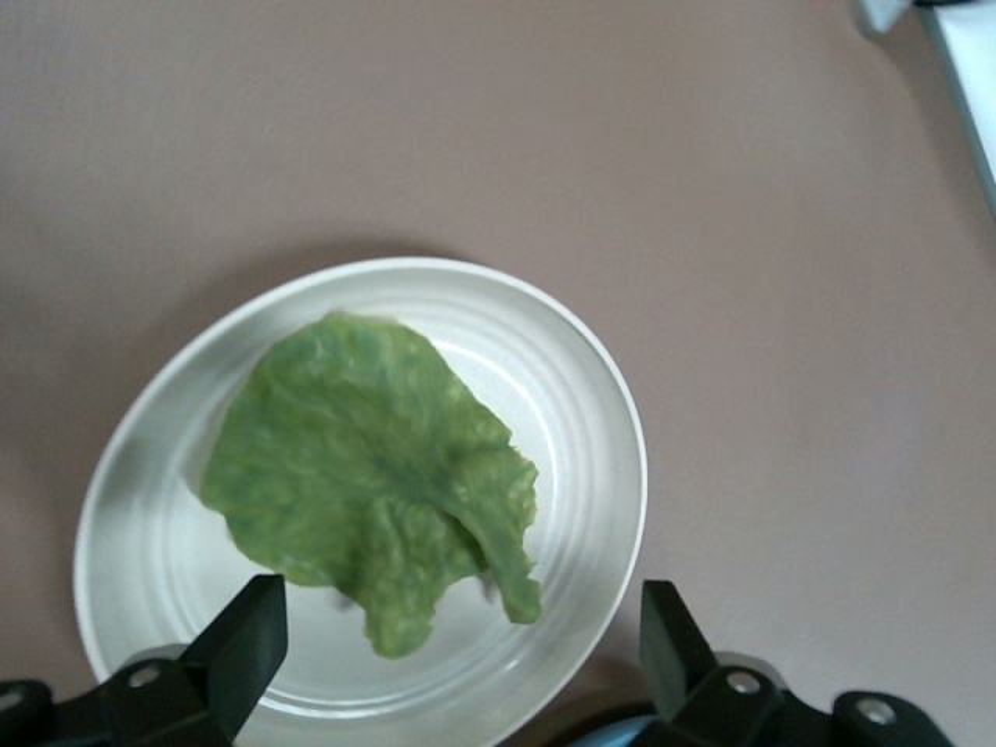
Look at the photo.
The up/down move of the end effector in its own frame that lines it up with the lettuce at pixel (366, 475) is 1.0 in up.
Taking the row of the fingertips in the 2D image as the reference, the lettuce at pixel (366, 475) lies above it.
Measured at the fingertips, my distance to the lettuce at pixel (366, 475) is 2.6 in.
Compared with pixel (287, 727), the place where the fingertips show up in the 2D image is higher.
